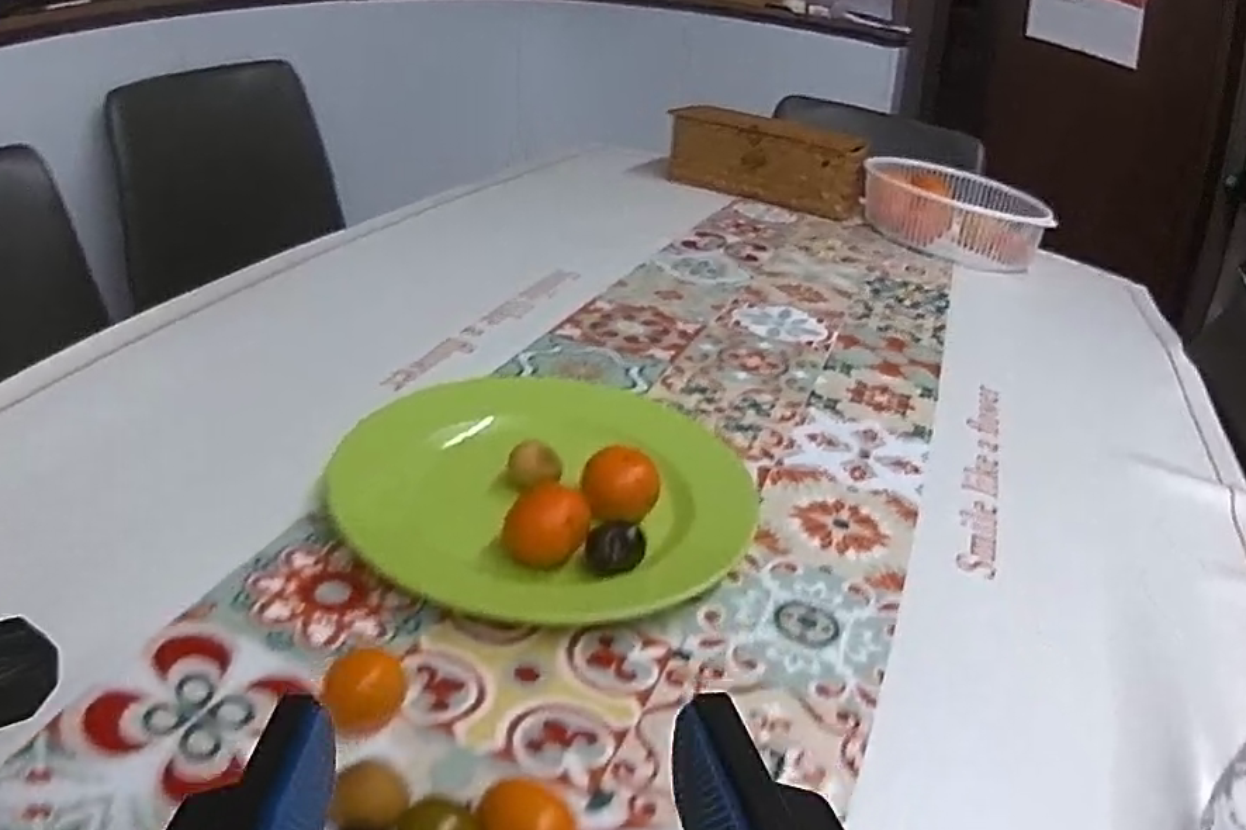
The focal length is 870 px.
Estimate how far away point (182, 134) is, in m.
1.095
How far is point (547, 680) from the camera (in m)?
0.350
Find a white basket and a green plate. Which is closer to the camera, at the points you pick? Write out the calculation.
White basket: at (948, 211), depth ~ 87.6 cm
Green plate: at (416, 479), depth ~ 46.1 cm
Depths: 46.1 < 87.6
Closer to the camera: green plate
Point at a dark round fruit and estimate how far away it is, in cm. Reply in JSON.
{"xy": [612, 549], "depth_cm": 38.6}
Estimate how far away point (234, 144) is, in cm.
116.6
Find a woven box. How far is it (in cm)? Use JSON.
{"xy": [720, 148], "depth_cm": 105.2}
